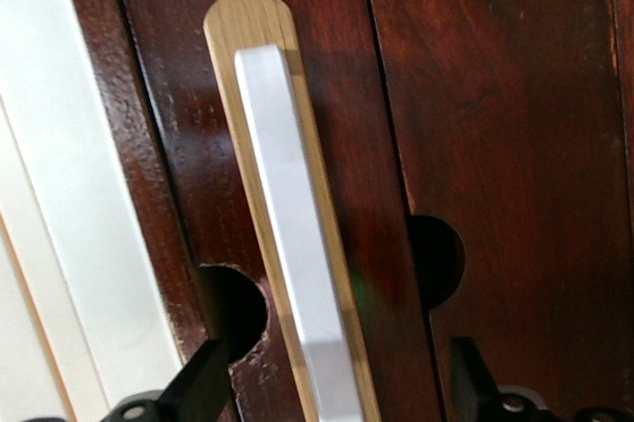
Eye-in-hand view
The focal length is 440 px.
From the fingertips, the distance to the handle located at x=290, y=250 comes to 4.9 centimetres.
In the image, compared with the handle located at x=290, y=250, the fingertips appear lower.
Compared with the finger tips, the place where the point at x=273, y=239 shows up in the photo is higher.
